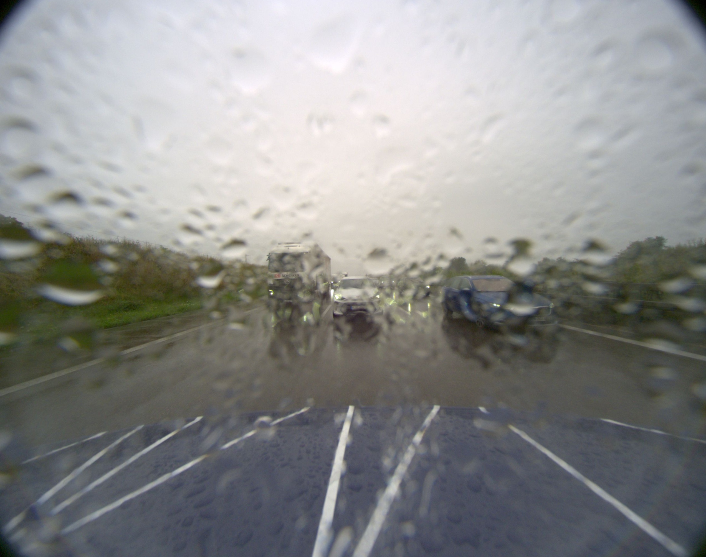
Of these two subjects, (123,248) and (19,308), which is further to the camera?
(123,248)

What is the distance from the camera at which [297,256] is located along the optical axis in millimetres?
14581

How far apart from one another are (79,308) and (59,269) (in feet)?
9.36

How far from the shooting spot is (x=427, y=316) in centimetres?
997

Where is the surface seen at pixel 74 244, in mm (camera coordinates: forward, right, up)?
(15822, -17490, 2113)

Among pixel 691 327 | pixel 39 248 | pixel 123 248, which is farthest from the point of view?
pixel 123 248

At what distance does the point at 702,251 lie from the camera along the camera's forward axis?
2747cm

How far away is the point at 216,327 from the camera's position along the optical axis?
8.92 m

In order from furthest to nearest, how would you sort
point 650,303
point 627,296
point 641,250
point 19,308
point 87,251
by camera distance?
point 641,250 > point 87,251 > point 19,308 > point 627,296 > point 650,303

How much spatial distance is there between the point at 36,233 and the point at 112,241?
4713 millimetres

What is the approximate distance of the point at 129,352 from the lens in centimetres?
616

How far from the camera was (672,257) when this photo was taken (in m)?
29.5

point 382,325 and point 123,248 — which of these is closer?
point 382,325

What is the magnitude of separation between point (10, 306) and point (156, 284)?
7.76 meters

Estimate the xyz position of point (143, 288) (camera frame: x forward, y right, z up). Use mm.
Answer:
(15852, -13218, -636)

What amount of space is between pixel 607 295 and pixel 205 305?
1920 cm

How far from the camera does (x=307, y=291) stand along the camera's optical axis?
14.5 metres

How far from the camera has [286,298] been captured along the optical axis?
14.3m

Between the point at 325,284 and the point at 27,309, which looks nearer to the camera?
the point at 27,309

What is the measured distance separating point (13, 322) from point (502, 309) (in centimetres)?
1593

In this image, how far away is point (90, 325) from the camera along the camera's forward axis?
881 centimetres

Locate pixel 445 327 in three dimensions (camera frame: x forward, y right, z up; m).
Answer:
(8.00, 2.94, -1.57)

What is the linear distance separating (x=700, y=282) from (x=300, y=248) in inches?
570
